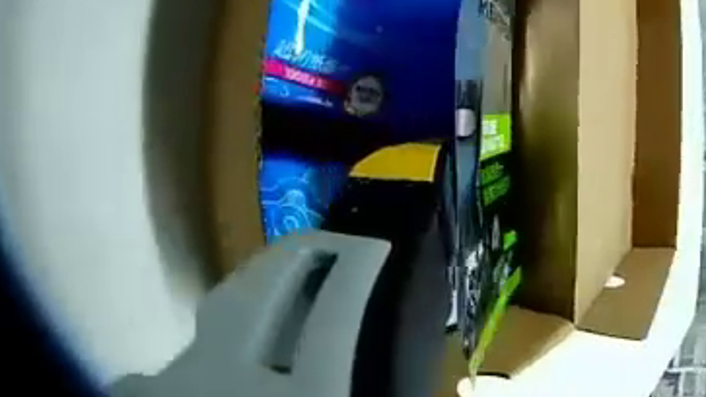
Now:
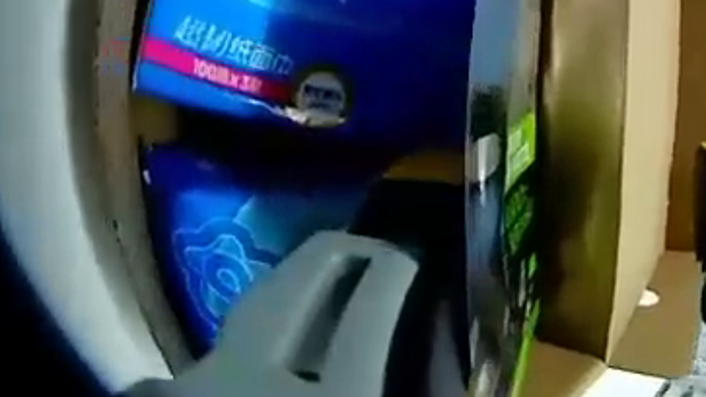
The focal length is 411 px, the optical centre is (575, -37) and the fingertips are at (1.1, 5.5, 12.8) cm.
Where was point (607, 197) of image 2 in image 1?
[571, 185]
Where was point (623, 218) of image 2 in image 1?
[580, 212]
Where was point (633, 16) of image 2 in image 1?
[586, 43]
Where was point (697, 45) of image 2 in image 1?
[651, 72]
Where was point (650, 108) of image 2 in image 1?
[606, 123]
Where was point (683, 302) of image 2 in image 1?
[647, 288]
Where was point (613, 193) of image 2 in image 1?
[573, 190]
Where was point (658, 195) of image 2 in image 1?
[621, 196]
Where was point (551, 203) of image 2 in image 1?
[531, 190]
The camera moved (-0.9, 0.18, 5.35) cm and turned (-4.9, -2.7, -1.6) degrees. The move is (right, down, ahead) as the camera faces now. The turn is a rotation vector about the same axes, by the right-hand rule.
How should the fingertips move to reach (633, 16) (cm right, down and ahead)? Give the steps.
In image 1: (586, 43)
Lens distortion: small
With the camera's turn undone = (586, 43) rotated by (4.9, 2.7, 1.6) degrees = (603, 8)
Parallax in x = 603 - 633 = -30 px
Pixels from centre = 603 - 575 = 28 px
Depth = (focal length * move right - pixels from centre * move ahead) / parallax = (411 * (-0.9) - 28 * 5.35) / (-30) = (-369.9 - 149.8) / (-30) = -519.7 / (-30) = 17.3 cm
Right of the camera = (x - centre x) * depth / focal length = (633 - 575) * 17.3 / 411 = 2.4 cm
Down from the camera = (y - centre y) * depth / focal length = (16 - (-37)) * 17.3 / 411 = 2.2 cm
Offset = (right, down, depth) - fingertips = (2.4, 2.2, 17.3) - (1.1, 5.5, 12.8) = (1.3, -3.3, 4.5) cm
Is that point where the fingertips would close? no
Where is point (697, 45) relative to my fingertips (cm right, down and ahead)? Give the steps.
In image 1: (651, 72)
Lens distortion: too large to triangulate
Depth by eye ≈ 28.5 cm
Right of the camera ≈ 8.8 cm
Down from the camera ≈ 6.0 cm
Offset = (right, down, depth) - fingertips = (8.8, 6.0, 28.5) - (1.1, 5.5, 12.8) = (7.7, 0.5, 15.7) cm
Is that point where the fingertips would close? no
